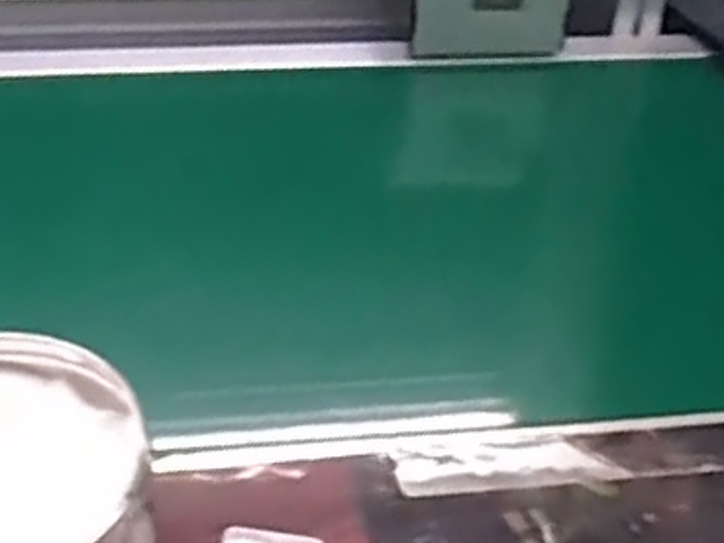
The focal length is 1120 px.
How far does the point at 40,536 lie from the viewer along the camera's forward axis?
1.309 ft

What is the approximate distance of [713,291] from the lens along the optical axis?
1171mm

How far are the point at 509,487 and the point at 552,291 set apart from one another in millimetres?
728

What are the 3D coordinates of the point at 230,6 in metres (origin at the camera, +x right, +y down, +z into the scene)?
(-0.117, -0.237, 0.991)

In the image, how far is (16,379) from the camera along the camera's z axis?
0.459 m

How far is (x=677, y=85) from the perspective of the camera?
99.6 cm

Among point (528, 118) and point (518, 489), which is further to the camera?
point (528, 118)

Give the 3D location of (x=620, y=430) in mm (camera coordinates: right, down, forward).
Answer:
(128, 79, 563)

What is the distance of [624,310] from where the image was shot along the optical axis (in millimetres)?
1228

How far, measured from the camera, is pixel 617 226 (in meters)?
1.167

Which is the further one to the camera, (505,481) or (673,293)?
(673,293)

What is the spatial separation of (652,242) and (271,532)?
2.485 feet

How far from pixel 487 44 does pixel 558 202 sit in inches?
12.96

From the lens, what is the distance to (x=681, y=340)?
1222 mm

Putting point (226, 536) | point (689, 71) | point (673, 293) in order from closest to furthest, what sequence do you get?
point (226, 536)
point (689, 71)
point (673, 293)

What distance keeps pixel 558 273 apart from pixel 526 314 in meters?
0.066

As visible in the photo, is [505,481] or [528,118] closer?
[505,481]

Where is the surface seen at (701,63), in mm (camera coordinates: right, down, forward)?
(290, -178, 957)

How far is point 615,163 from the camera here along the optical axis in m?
1.113

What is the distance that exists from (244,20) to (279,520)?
592 mm

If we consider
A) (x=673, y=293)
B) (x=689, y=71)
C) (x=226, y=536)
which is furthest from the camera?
(x=673, y=293)

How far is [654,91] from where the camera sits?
1.017 metres

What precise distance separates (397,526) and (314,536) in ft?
0.127
